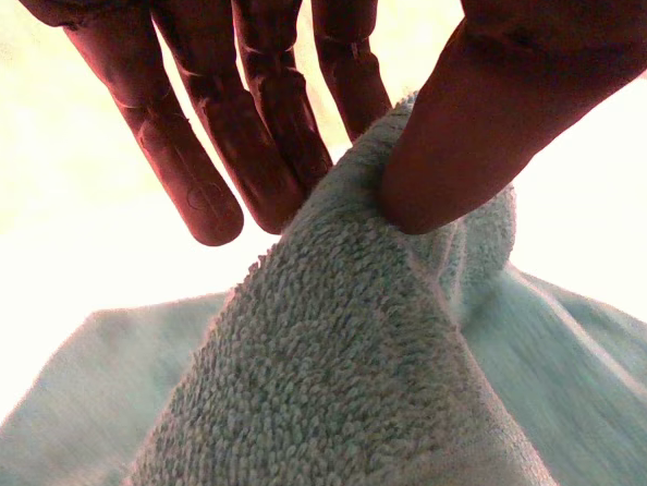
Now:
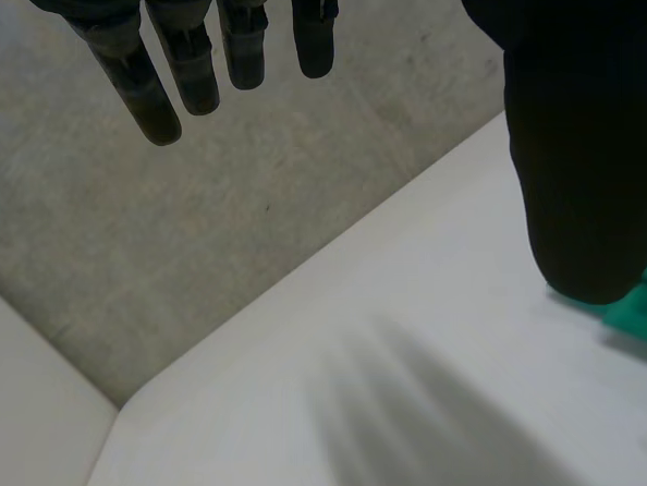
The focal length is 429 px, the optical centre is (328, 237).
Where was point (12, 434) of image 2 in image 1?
out of view
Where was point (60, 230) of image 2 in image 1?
out of view
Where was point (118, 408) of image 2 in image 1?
out of view
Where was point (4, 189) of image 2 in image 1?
out of view
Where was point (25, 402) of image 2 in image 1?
out of view
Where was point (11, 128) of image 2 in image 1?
out of view
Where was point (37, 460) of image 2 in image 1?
out of view
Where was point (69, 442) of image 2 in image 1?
out of view
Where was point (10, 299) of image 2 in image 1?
out of view
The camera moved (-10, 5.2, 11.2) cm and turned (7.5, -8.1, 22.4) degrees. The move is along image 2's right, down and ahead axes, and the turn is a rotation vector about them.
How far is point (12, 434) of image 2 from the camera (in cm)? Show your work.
In image 1: out of view, so can't triangulate
Estimated depth ≈ 44.2 cm
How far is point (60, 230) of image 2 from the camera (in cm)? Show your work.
In image 1: out of view, so can't triangulate
Estimated depth ≈ 58.0 cm
